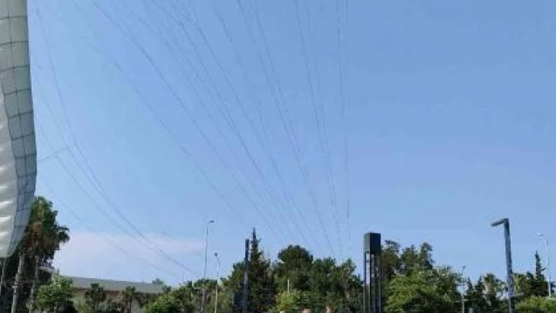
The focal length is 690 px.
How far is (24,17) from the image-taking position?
23.9 ft

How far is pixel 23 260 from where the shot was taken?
4325 centimetres

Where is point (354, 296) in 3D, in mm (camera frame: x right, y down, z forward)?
(8505, 15731, 77907)

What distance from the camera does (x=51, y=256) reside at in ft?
151

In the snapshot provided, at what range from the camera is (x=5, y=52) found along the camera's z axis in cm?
725

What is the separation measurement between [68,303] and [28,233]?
131ft

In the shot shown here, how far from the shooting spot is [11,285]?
56125 mm

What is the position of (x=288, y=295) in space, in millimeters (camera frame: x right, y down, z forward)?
(914, 12802, 63280)

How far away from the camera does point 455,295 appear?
6345 centimetres

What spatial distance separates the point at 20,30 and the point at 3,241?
8.65 ft

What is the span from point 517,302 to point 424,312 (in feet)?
26.8

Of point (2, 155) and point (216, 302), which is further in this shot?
point (216, 302)

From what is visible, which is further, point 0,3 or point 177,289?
point 177,289

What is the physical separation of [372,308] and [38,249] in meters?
38.7

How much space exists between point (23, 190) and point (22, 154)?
448 mm

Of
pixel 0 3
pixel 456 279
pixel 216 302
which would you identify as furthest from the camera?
pixel 216 302

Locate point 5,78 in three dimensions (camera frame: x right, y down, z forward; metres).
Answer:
(-2.96, -0.85, 7.29)

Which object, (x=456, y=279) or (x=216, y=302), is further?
(x=216, y=302)

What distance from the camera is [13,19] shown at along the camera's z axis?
7.22 metres

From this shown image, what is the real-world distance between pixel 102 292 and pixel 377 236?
54.8 meters

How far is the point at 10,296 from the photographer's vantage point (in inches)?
2738

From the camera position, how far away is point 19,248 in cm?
4284

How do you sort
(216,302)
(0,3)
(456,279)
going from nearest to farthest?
(0,3), (456,279), (216,302)
